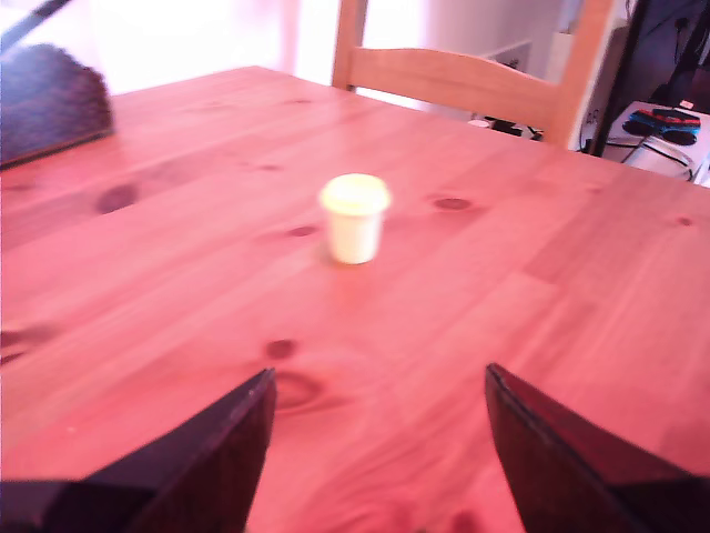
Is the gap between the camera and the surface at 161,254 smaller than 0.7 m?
yes

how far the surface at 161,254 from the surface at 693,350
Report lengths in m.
0.279 m

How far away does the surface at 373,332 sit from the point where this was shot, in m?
0.242 m

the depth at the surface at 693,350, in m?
0.236 m

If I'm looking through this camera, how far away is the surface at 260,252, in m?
0.297 m

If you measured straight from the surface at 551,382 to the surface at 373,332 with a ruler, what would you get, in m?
0.082 m

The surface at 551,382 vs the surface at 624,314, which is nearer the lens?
the surface at 551,382

